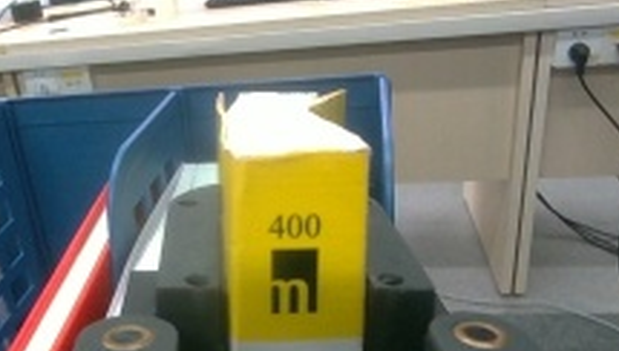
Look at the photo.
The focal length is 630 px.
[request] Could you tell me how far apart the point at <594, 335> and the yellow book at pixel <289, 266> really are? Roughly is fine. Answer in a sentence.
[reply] It comes to 164 cm.
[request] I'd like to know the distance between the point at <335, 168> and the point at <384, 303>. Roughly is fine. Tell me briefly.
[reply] Around 2 cm.
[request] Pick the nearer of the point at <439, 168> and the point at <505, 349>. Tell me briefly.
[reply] Closer: the point at <505, 349>
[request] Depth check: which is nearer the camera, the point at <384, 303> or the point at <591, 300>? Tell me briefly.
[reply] The point at <384, 303>, by the look of it.
